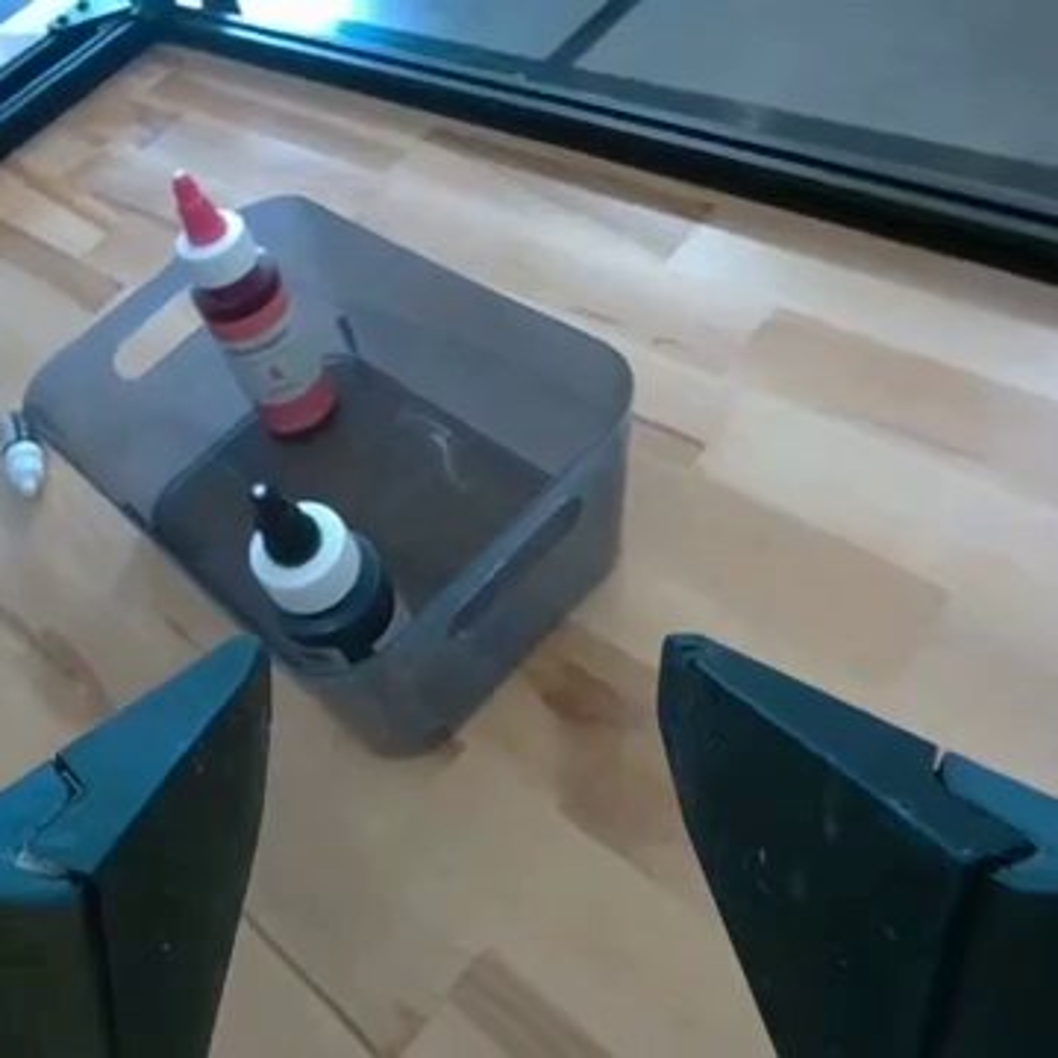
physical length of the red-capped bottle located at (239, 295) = 4.5 inches
